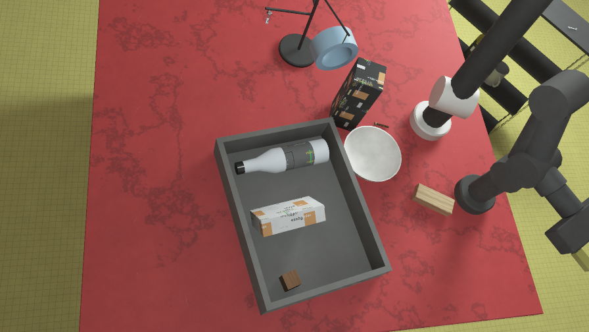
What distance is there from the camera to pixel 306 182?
115.8 cm

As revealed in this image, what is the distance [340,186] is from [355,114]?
18.8cm

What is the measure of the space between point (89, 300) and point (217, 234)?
293 millimetres

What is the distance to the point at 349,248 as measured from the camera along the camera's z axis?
1.11 meters

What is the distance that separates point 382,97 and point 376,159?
206 millimetres

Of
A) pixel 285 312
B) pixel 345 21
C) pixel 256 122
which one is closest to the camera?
pixel 285 312

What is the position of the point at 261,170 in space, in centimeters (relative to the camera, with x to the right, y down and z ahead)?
(-8.0, 1.2, 111.3)

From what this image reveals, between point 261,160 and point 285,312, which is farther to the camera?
point 261,160

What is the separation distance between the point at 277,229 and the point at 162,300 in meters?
0.28

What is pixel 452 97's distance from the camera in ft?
3.81

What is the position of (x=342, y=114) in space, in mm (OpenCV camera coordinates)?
(123, -133, 1193)

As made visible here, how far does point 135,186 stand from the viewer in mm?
1054

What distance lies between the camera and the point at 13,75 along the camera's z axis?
2027 millimetres

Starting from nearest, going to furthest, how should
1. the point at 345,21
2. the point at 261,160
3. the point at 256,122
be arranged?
the point at 261,160 < the point at 256,122 < the point at 345,21

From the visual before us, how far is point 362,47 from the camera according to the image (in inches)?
54.68

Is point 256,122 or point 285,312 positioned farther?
point 256,122

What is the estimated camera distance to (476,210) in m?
1.21

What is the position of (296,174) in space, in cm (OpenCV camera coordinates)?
(0.4, 2.1, 116.0)

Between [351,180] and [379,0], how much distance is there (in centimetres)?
69.0

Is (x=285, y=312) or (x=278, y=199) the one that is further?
(x=278, y=199)

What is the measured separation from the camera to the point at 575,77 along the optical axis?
90.4 cm

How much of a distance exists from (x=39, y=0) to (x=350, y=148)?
1839 millimetres

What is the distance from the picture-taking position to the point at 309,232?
1106 millimetres
